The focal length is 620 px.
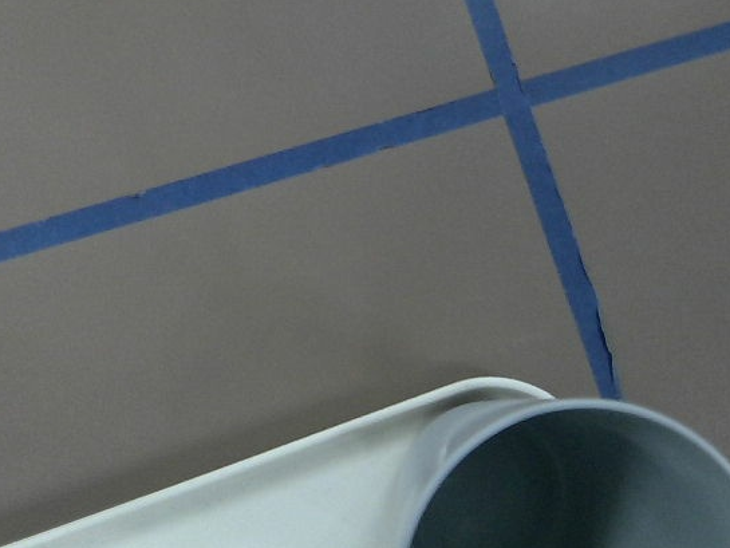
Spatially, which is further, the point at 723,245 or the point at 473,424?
the point at 723,245

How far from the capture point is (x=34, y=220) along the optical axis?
0.672ft

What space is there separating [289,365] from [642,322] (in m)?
0.12

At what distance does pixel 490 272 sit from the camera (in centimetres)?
21.2

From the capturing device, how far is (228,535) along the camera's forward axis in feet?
0.65

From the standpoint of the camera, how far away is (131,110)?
21.0 centimetres

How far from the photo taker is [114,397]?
20.1 centimetres

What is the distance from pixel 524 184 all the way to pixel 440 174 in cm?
2.9

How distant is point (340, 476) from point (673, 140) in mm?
162

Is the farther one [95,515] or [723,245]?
[723,245]

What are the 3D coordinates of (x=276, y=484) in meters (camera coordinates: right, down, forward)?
(-0.028, 0.067, 0.200)

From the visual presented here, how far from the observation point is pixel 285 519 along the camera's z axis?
0.20 metres

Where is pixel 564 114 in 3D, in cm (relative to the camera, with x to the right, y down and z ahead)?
(6.9, -5.6, 21.8)

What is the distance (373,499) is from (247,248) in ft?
0.30

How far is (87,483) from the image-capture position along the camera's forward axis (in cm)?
19.8

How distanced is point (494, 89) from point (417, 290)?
0.248ft

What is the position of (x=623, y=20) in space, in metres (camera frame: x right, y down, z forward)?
(0.092, -0.090, 0.222)

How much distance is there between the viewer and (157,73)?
211 mm

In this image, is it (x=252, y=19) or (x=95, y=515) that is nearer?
(x=95, y=515)

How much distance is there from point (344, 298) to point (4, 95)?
0.442 ft

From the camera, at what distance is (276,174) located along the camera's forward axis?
0.21 metres
